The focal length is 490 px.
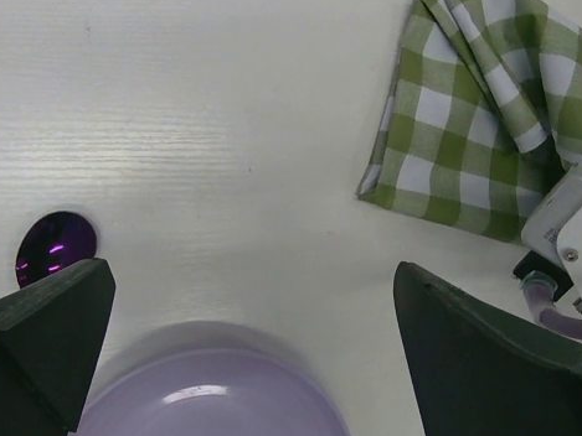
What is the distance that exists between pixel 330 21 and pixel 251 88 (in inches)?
2.80

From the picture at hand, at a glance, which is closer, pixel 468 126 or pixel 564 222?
pixel 564 222

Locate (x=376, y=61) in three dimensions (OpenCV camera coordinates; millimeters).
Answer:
(57, -106, 332)

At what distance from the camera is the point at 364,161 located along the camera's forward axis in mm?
334

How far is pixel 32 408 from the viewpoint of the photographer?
100 millimetres

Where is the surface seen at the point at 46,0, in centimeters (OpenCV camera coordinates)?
(-14.2, -12.6, 27.1)

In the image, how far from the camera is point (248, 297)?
1.036 feet

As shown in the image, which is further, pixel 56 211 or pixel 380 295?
pixel 380 295

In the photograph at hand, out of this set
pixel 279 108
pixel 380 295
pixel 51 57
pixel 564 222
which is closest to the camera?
pixel 564 222

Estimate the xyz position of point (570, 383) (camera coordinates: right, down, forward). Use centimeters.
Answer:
(3.6, 2.2, 6.5)

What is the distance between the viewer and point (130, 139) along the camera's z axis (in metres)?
0.289

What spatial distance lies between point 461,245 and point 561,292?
0.105m

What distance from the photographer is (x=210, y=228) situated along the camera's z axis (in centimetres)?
30.6

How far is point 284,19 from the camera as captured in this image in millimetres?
313

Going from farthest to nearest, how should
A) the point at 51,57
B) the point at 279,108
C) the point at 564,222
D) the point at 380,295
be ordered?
1. the point at 380,295
2. the point at 279,108
3. the point at 51,57
4. the point at 564,222

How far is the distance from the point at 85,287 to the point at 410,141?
0.260m

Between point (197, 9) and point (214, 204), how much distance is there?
122 millimetres

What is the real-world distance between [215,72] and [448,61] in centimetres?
16.5

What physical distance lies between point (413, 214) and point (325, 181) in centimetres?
6.7

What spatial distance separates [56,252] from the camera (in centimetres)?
26.2

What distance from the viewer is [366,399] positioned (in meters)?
0.344

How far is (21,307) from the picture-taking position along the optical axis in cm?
9.9
